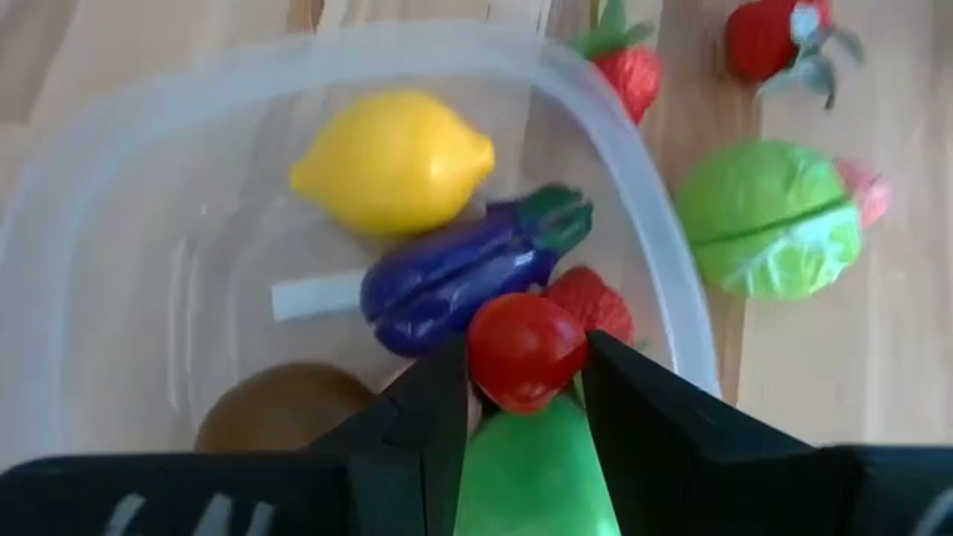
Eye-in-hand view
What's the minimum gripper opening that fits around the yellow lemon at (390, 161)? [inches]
1.8 inches

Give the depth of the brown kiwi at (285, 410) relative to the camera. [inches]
4.3 inches

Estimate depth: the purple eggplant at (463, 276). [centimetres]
12.9 centimetres

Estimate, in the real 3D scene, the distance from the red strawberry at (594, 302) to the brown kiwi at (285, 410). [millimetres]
81 millimetres

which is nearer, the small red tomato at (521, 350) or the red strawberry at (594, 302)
the small red tomato

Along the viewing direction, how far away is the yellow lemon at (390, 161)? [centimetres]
13.2 centimetres

